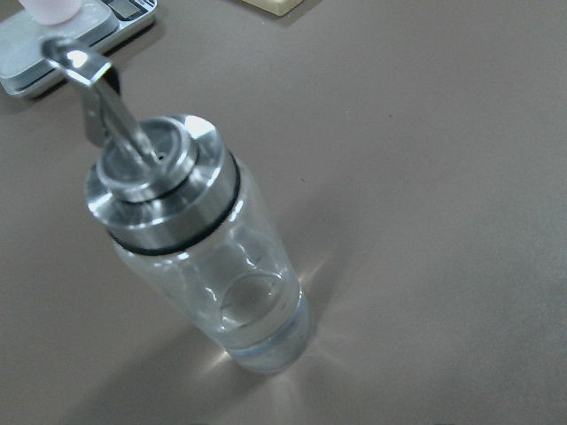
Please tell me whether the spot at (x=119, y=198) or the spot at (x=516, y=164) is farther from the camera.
The spot at (x=516, y=164).
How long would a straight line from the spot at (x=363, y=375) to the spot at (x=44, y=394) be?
21.5 cm.
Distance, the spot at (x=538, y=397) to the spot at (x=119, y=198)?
23.3 cm.
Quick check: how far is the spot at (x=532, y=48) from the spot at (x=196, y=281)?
36.5 cm.
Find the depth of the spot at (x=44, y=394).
27.8 cm.
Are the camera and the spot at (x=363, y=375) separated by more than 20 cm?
Yes.
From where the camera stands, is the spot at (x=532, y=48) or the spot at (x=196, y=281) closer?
The spot at (x=196, y=281).
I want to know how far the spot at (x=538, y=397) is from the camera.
21.9 cm.
